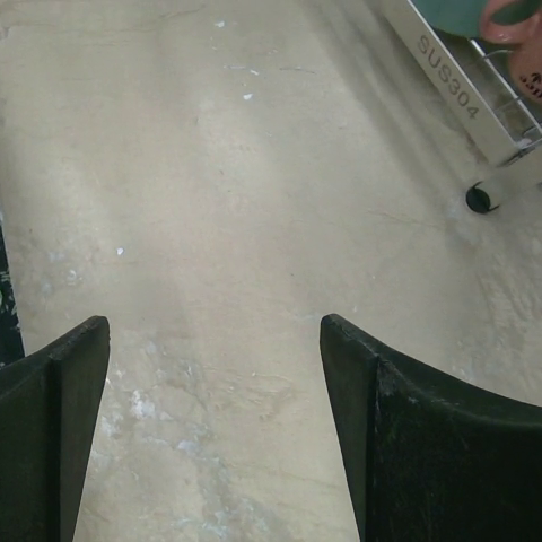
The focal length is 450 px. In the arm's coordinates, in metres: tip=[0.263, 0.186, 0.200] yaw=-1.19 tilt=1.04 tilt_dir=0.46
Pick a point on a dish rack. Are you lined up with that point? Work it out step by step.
Dish rack: at (515, 140)
Going straight down, the gripper lands at: (249, 332)
Error right in the picture: about 0.167 m
Error up in the picture: about 0.113 m
Picture right, in the arm's axes = (cos(yaw), sin(yaw)) = (cos(-1.19), sin(-1.19)) = (0.372, -0.928)
Picture up, in the arm's axes = (-sin(yaw), cos(yaw)) = (0.928, 0.372)
Move = error right * picture right + error up * picture up = 0.167 * (0.372, -0.928) + 0.113 * (0.928, 0.372) = (0.167, -0.113) m
New position = tip + move = (0.263, 0.186) + (0.167, -0.113) = (0.430, 0.073) m
Distance to move = sqrt(0.167^2 + (-0.113)^2) = 0.202 m
Lined up (within 0.02 m)? 0.202 >= 0.02, so no
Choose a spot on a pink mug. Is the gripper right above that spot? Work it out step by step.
Pink mug: at (540, 67)
Going straight down, the gripper lands at: (249, 332)
Error right in the picture: about 0.184 m
Error up in the picture: about 0.158 m
Picture right, in the arm's axes = (cos(yaw), sin(yaw)) = (cos(-1.19), sin(-1.19)) = (0.372, -0.928)
Picture up, in the arm's axes = (-sin(yaw), cos(yaw)) = (0.928, 0.372)
Move = error right * picture right + error up * picture up = 0.184 * (0.372, -0.928) + 0.158 * (0.928, 0.372) = (0.215, -0.112) m
New position = tip + move = (0.263, 0.186) + (0.215, -0.112) = (0.478, 0.074) m
Distance to move = sqrt(0.215^2 + (-0.112)^2) = 0.242 m
Lined up (within 0.02 m)? 0.242 >= 0.02, so no
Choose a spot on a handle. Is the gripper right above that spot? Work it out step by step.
Handle: at (495, 33)
Going straight down, the gripper lands at: (249, 332)
Error right in the picture: about 0.160 m
Error up in the picture: about 0.182 m
Picture right, in the arm's axes = (cos(yaw), sin(yaw)) = (cos(-1.19), sin(-1.19)) = (0.372, -0.928)
Picture up, in the arm's axes = (-sin(yaw), cos(yaw)) = (0.928, 0.372)
Move = error right * picture right + error up * picture up = 0.160 * (0.372, -0.928) + 0.182 * (0.928, 0.372) = (0.228, -0.081) m
New position = tip + move = (0.263, 0.186) + (0.228, -0.081) = (0.491, 0.105) m
Distance to move = sqrt(0.228^2 + (-0.081)^2) = 0.242 m
Lined up (within 0.02 m)? 0.242 >= 0.02, so no
